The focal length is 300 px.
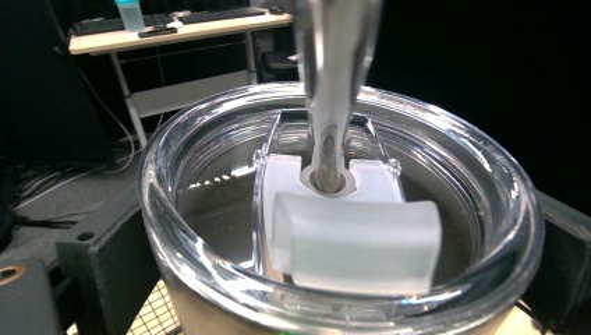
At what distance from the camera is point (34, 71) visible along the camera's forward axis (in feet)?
4.429

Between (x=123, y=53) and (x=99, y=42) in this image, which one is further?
(x=123, y=53)

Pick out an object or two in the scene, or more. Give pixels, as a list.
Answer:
- metal straw (336, 77)
- clear lid (349, 236)

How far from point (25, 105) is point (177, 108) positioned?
70.4 cm

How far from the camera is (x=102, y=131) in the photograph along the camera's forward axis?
149.9 centimetres

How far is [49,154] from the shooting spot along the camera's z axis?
1.610 metres

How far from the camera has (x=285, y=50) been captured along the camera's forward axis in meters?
2.195

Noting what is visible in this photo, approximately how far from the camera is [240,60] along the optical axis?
1903 millimetres

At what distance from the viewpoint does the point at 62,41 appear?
1.252 meters

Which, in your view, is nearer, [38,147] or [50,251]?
[50,251]

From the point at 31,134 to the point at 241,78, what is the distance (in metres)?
1.167

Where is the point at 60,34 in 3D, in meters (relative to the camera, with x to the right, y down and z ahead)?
(-0.972, -0.552, 1.246)

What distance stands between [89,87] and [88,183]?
52.4 centimetres

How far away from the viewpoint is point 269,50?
218.5 cm

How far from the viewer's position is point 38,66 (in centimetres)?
133.0

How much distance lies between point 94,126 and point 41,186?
527mm

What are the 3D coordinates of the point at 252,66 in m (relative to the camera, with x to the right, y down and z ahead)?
(-0.261, -0.638, 1.914)

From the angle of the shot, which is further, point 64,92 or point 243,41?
point 243,41
